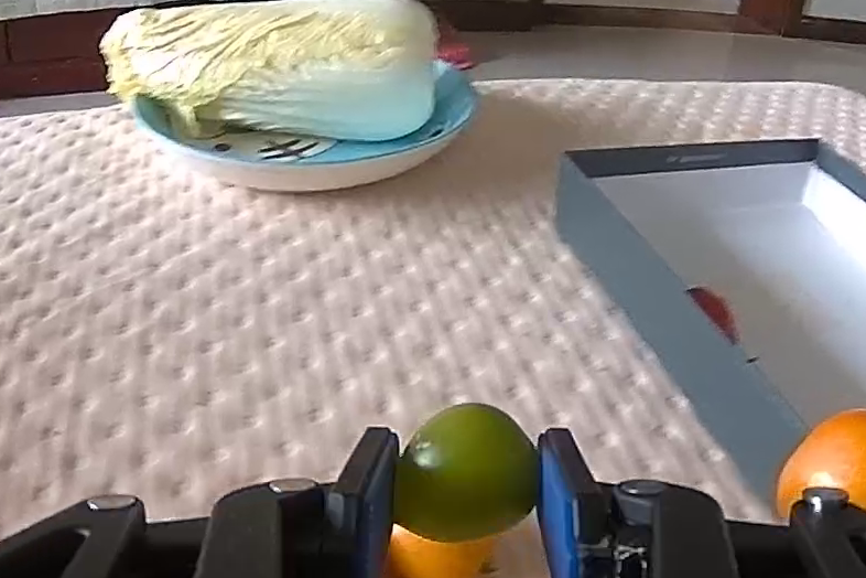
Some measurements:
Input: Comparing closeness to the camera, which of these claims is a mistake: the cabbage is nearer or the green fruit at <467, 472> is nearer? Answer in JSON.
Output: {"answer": "the cabbage is nearer"}
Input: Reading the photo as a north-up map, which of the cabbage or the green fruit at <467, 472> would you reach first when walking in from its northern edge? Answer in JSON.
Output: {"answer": "the cabbage"}
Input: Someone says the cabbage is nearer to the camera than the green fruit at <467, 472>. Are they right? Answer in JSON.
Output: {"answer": "no"}
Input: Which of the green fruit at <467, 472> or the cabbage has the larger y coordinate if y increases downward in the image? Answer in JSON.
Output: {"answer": "the green fruit"}
